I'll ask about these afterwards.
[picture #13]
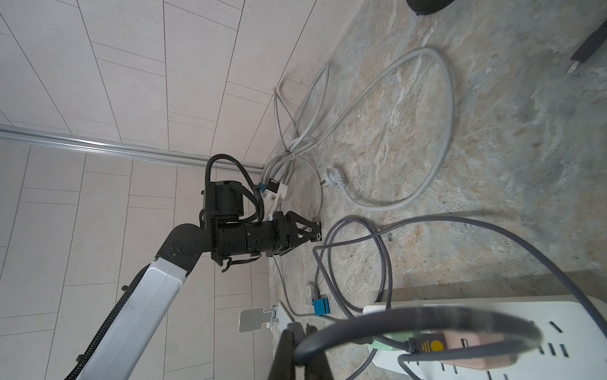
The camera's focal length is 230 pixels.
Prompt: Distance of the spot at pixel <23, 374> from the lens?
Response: About 0.488 m

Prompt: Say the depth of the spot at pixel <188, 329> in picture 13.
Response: About 0.653 m

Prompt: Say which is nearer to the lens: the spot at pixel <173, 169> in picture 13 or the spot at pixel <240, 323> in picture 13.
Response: The spot at pixel <240, 323> in picture 13

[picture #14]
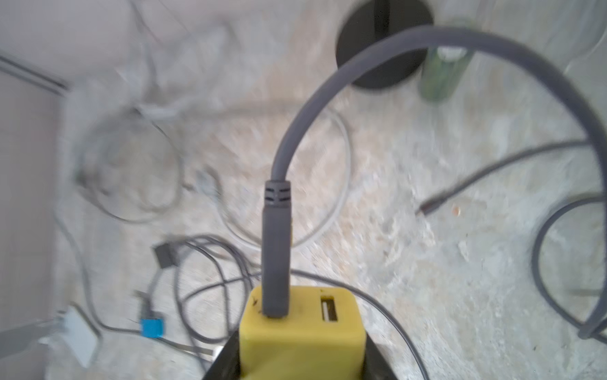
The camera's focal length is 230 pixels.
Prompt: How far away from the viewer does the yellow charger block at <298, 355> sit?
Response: About 0.070 m

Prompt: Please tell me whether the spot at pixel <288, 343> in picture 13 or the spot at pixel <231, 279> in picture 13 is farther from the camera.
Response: The spot at pixel <231, 279> in picture 13

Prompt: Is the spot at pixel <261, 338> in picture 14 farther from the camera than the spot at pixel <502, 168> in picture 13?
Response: No

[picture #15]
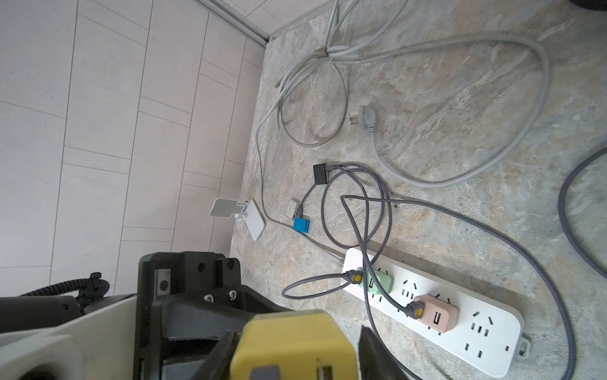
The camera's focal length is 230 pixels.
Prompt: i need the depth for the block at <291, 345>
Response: About 0.071 m

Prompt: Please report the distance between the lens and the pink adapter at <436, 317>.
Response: About 0.263 m

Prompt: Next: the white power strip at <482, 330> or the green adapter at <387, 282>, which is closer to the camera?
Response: The white power strip

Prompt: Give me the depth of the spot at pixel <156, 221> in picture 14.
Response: About 0.418 m

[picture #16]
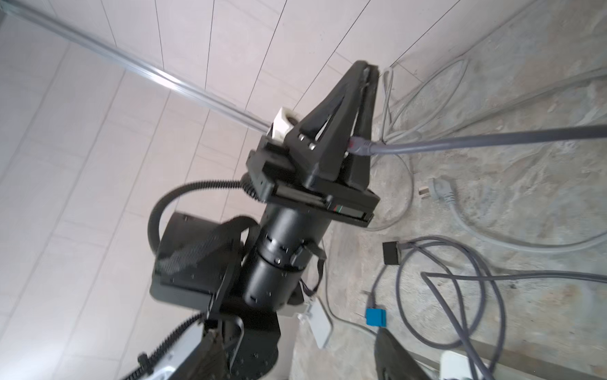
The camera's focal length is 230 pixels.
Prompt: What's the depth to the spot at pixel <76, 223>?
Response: About 0.565 m

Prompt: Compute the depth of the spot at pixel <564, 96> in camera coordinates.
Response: About 0.301 m

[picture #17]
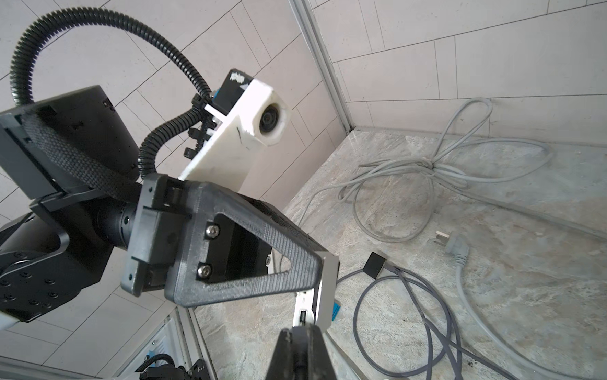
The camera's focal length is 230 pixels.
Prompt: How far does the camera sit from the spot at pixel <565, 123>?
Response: About 0.422 m

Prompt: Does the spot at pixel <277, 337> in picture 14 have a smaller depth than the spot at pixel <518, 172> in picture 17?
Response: Yes

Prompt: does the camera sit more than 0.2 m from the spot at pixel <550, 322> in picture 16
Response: Yes

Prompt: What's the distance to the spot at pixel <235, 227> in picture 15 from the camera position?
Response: About 0.768 m

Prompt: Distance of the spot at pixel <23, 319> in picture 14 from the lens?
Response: About 0.470 m

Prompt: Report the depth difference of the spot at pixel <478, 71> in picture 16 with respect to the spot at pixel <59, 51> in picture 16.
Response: About -0.200 m

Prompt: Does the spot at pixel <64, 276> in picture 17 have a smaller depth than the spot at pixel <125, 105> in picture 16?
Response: Yes

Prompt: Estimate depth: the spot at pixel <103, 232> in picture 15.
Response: About 0.596 m

